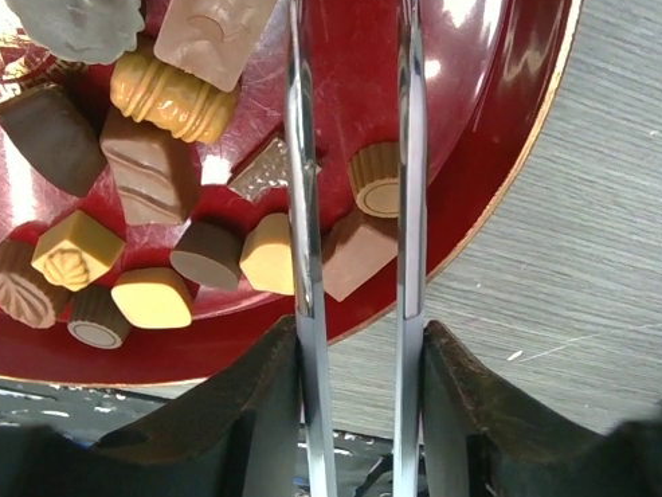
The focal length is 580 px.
Give the depth of point [308, 273] relative to the camera.
Answer: About 134 millimetres
Between point [476, 337] and point [308, 273], how far is it?
Answer: About 142 millimetres
Distance from camera to point [623, 173]: does it exceed 90 millimetres?
Answer: Yes
Say how much deeper point [476, 337] sits than point [595, 167].
Answer: About 68 millimetres
In this image, is point [114, 258] over 400 millimetres away from the camera?
Answer: No
